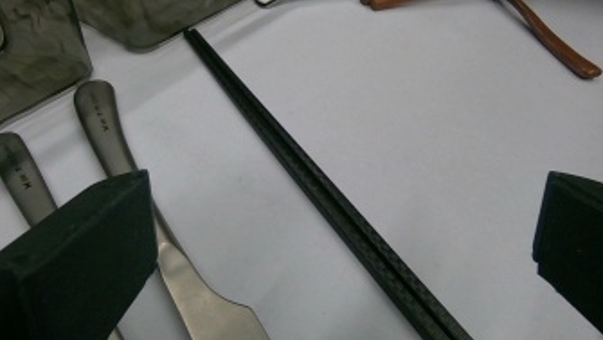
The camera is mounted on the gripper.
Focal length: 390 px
Query: Of the two, the point at 143,241 and the point at 596,4, which one is farther back?
Result: point at 596,4
Query: Report the point-to-point distance between the point at 195,18 and the point at 596,4. (Unit: inches)
Result: 14.4
Query: How far is the point at 387,62 to the point at 508,170 (inches)?
Result: 3.9
Query: From where the camera is, is the point at 585,42 the more distant one compared to the point at 387,62? Answer yes or no.
Result: yes
Query: Which is farther from the spot the photo was taken from, the point at 508,170 or the point at 195,18?
Result: point at 195,18
